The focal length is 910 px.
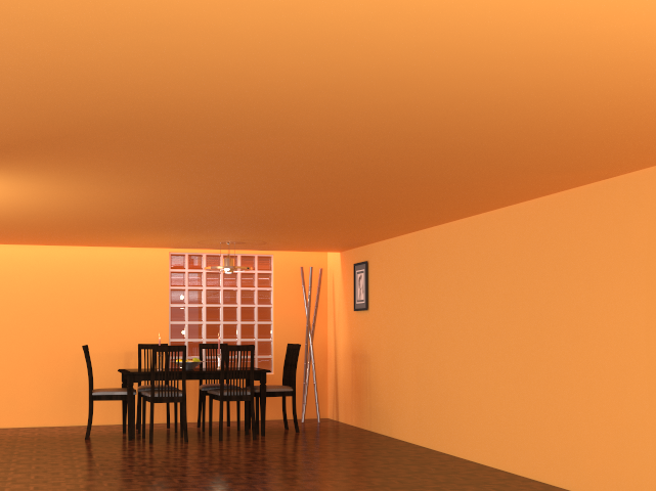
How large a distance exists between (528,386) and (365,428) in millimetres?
3020

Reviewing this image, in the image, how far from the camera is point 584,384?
5004 millimetres

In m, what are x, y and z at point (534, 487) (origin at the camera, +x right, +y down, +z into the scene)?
(1.20, 1.40, 5.20)

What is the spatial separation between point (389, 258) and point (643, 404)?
3.61m

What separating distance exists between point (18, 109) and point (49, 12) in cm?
108

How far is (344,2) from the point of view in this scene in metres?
2.28

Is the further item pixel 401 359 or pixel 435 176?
pixel 401 359

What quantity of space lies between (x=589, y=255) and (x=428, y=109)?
6.69 feet

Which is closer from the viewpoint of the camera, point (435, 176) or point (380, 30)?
point (380, 30)

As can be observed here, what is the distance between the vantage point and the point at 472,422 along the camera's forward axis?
6.28 metres

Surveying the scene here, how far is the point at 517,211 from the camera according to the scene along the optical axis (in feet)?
19.0

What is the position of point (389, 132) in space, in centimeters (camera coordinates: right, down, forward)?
(25, -46, 374)

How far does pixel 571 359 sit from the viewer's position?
5141 millimetres

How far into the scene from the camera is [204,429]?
817 centimetres

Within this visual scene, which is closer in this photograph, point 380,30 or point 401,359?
point 380,30

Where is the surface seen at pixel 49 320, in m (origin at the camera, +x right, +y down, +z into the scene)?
(-2.69, 0.73, 8.71)

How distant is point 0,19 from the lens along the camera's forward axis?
2.39m

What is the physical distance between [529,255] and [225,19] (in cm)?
362

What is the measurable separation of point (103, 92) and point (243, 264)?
631cm

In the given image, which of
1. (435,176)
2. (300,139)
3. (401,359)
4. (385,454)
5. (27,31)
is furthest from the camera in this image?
(401,359)

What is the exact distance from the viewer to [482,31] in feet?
8.22

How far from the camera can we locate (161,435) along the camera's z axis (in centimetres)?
789

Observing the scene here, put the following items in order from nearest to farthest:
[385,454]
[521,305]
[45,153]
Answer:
[45,153], [521,305], [385,454]
